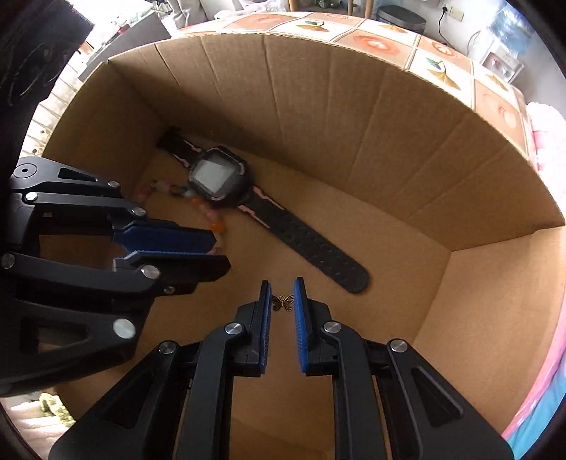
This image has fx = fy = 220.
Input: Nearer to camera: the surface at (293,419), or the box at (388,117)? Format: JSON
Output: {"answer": "box at (388,117)"}
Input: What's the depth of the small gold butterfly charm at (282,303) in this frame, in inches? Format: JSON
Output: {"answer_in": 6.2}
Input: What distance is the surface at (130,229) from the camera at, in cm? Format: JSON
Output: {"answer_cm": 9.0}
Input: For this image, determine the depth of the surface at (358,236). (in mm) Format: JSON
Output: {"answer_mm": 156}
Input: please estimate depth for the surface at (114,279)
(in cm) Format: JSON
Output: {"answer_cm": 5.9}
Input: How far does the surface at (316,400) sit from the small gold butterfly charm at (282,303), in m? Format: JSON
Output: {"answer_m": 0.093}
